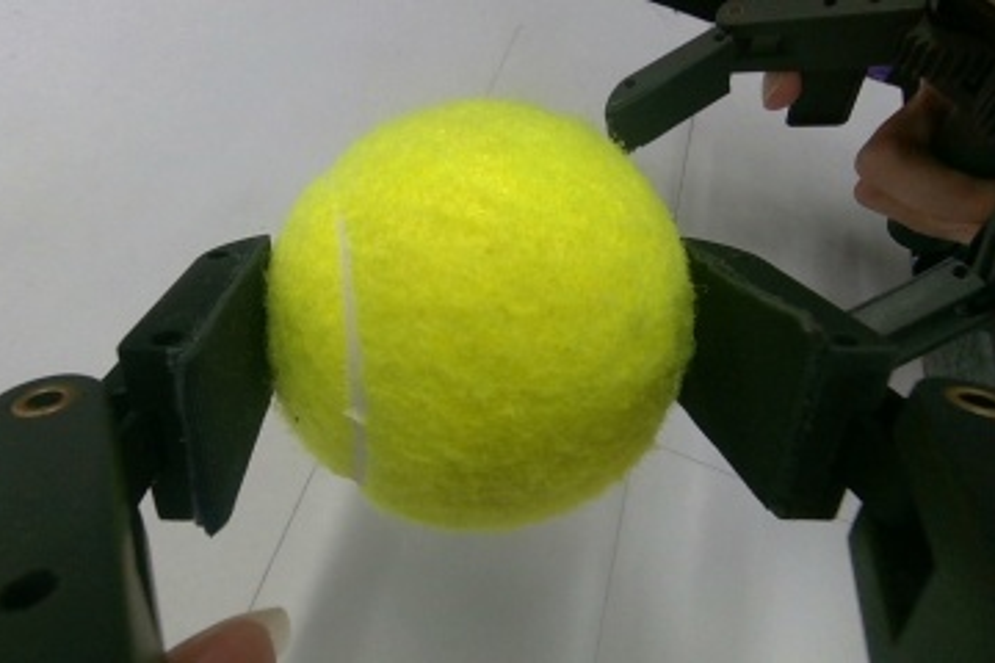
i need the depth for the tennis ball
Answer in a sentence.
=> The tennis ball is at a depth of 0.079 metres.
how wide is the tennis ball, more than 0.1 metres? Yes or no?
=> no
